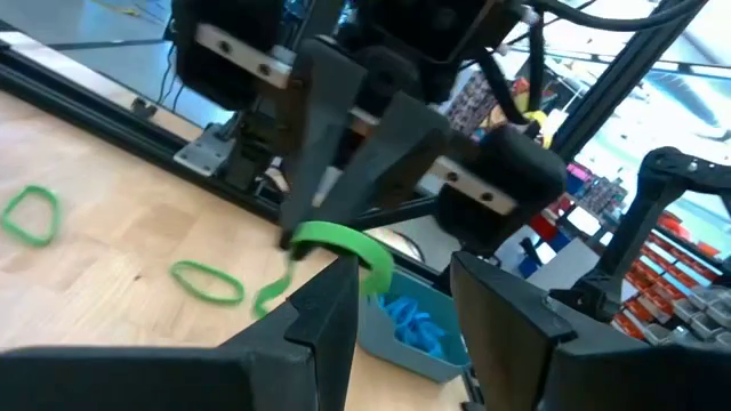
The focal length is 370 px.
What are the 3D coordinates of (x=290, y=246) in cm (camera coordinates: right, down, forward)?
(-2.5, 1.2, 11.8)

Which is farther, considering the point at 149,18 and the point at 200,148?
the point at 149,18

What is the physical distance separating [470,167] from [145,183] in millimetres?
398

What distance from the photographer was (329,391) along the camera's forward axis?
0.07 m

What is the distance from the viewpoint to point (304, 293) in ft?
0.25

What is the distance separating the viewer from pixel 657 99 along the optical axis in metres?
3.79

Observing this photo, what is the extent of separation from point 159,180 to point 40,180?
11.6 centimetres

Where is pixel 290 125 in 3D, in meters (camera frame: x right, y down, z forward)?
(-0.035, -0.038, 0.166)

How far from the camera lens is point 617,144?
3950mm

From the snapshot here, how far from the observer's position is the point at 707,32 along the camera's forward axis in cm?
337.9

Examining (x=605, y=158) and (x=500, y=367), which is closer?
(x=500, y=367)

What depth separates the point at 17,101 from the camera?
0.42 m

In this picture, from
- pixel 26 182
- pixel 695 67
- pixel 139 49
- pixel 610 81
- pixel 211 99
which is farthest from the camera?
pixel 695 67

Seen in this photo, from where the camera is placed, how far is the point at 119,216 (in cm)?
36.5

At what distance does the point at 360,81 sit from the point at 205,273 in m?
0.30

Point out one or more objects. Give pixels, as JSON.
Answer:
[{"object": "band", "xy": [342, 242]}]

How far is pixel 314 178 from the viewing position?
130mm

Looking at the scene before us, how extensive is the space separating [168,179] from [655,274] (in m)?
3.83
